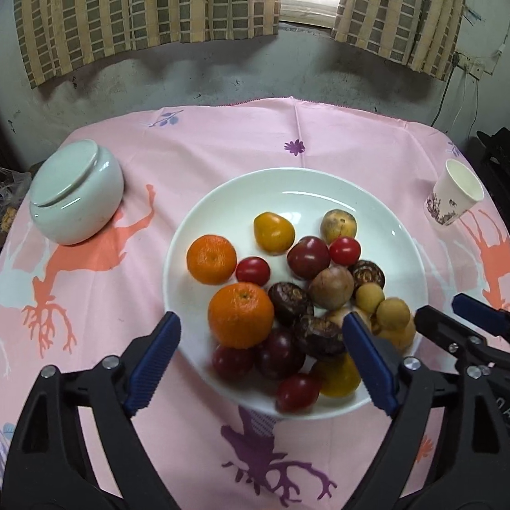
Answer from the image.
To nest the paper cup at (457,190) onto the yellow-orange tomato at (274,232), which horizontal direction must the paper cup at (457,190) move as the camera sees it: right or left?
left

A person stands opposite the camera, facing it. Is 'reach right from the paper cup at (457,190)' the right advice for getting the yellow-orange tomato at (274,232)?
yes

